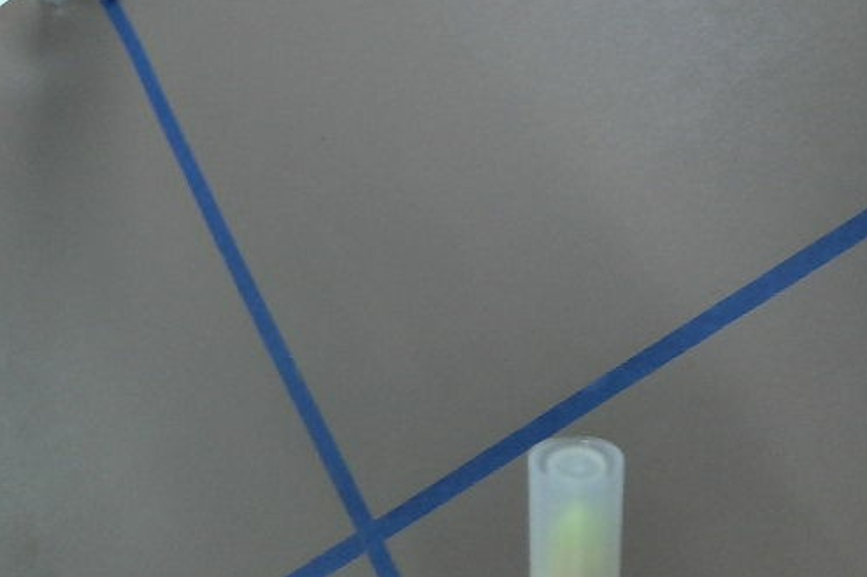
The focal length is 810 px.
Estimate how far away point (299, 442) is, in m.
0.39
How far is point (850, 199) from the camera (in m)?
0.33
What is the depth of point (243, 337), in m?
0.41
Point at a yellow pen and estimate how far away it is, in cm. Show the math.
Location: (574, 556)
Edges: (529, 565), (620, 565)
Apparent size = 620 − 529 = 91 px
True size ≈ 1.7 cm
Distance from the camera = focal length × true size ÷ apparent size = 810 × 1.7 ÷ 91 = 15.1 cm
